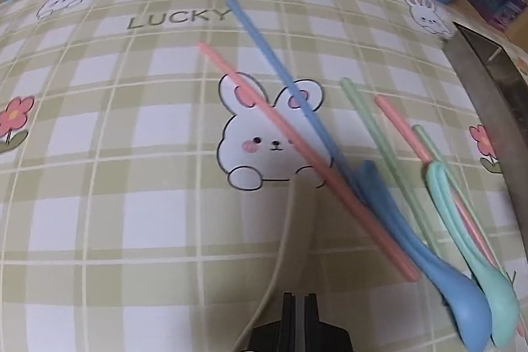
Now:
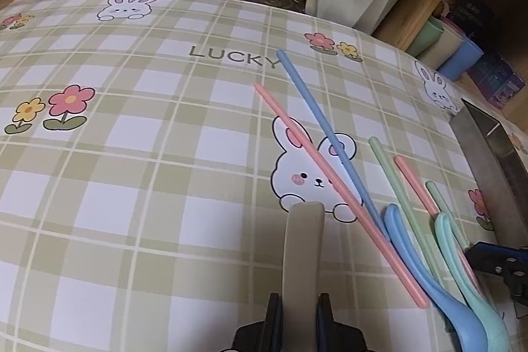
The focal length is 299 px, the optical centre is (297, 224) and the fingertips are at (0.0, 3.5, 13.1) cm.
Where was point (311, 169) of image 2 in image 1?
[266, 130]
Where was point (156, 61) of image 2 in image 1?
[93, 46]
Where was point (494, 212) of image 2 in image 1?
[501, 151]
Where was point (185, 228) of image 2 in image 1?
[127, 230]
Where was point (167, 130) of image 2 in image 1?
[103, 121]
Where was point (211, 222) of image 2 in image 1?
[153, 218]
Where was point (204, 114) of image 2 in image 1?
[141, 93]
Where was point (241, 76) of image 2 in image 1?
[184, 38]
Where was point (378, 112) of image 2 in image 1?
[352, 47]
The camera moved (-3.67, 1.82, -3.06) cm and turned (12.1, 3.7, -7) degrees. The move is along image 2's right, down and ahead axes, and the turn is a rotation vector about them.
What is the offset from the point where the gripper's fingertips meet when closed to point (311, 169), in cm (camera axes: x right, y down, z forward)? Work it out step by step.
Same point in image 1: (266, 130)
Lens distortion: small
With the camera's turn undone = (266, 130) rotated by (-12.1, -3.7, 7) degrees = (256, 191)
Parallax in x = 256 - 311 = -55 px
Pixels from centre = 256 - 297 = -41 px
Depth = (focal length * move right - pixels from centre * move ahead) / parallax = (299 * (-3.67) - (-41) * (-3.06)) / (-55) = (-1097.33 - 125.46) / (-55) = -1222.79 / (-55) = 22.2 cm
Right of the camera = (x - centre x) * depth / focal length = (311 - 297) * 22.2 / 299 = 1.0 cm
Down from the camera = (y - centre y) * depth / focal length = (169 - 224) * 22.2 / 299 = -4.1 cm
From the fingertips = (right, down, depth) - fingertips = (1.0, -4.1, 22.2) - (0.0, 3.5, 13.1) = (1.0, -7.6, 9.1) cm
Would closing now pinch that exact spot? no
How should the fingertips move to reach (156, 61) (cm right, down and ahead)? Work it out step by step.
Same point in image 1: (93, 46)
Lens distortion: too large to triangulate
Depth: about 22.1 cm
Right of the camera: about -12.9 cm
Down from the camera: about -14.9 cm
From the fingertips = (right, down, depth) - fingertips = (-12.9, -14.9, 22.1) - (0.0, 3.5, 13.1) = (-12.9, -18.4, 9.0) cm
Would closing now pinch that exact spot? no
